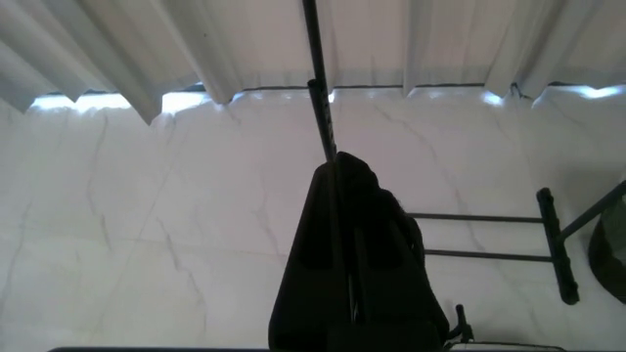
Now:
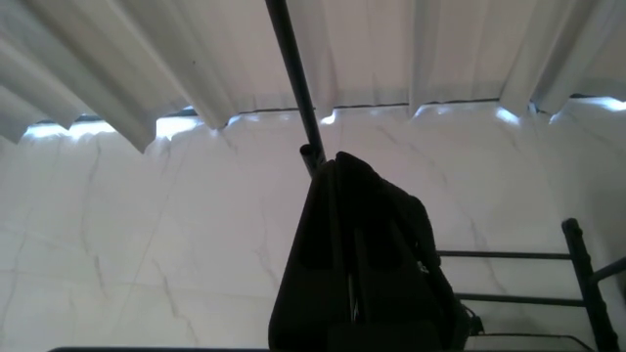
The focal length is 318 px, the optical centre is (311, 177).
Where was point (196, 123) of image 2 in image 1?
[201, 99]
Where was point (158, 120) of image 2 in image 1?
[165, 95]
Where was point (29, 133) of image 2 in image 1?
[36, 105]
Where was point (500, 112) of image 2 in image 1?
[487, 97]
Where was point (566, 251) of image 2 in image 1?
[539, 216]
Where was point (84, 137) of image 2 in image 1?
[89, 111]
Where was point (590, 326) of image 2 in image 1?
[555, 278]
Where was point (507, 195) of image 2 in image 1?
[489, 167]
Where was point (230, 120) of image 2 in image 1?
[234, 96]
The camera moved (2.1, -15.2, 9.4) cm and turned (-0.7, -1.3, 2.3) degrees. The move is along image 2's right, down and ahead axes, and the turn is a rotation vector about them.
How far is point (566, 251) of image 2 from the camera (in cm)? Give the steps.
Same point in image 1: (539, 216)
Lens distortion: small
Corrected for the turn = (539, 216) rotated by (0.7, 1.3, -2.3) degrees = (551, 203)
Disparity in y = 203 - 251 = -48 px
Pixels from centre = 203 - 177 = 26 px
Depth = (focal length · move down - pixels from centre · move ahead) / disparity = (318 · (-15.2) - 26 · 9.4) / (-48) = (-4833.6 - 244.4) / (-48) = -5078 / (-48) = 105.8 cm
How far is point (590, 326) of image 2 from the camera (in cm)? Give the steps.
Same point in image 1: (555, 278)
Lens distortion: small
Corrected for the turn = (555, 278) rotated by (0.7, 1.3, -2.3) degrees = (570, 265)
Disparity in y = 265 - 326 = -61 px
Pixels from centre = 265 - 177 = 88 px
Depth = (focal length · move down - pixels from centre · move ahead) / disparity = (318 · (-15.2) - 88 · 9.4) / (-61) = (-4833.6 - 827.2) / (-61) = -5660.8 / (-61) = 92.8 cm
